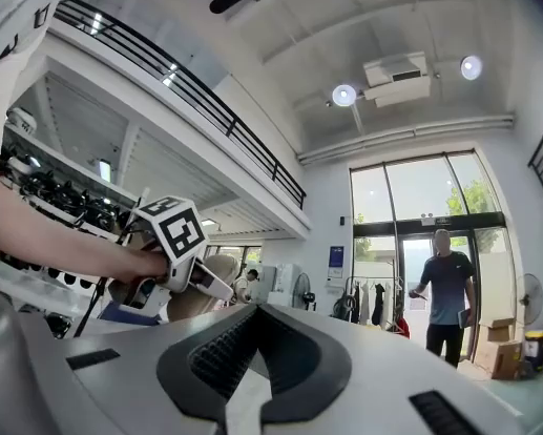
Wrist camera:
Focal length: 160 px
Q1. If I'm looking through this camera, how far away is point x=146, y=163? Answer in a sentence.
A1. From where the picture was taken, point x=146, y=163 is about 95.1 inches away.

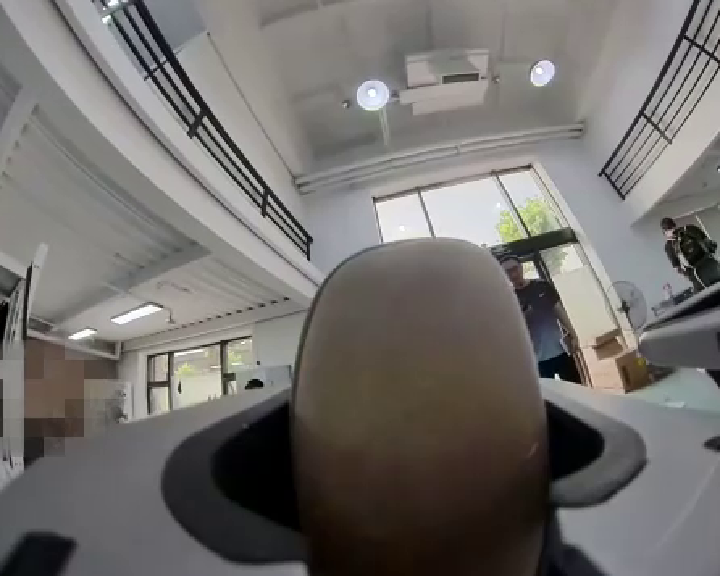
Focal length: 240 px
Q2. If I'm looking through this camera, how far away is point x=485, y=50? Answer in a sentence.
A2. From where the picture was taken, point x=485, y=50 is about 101.0 inches away.

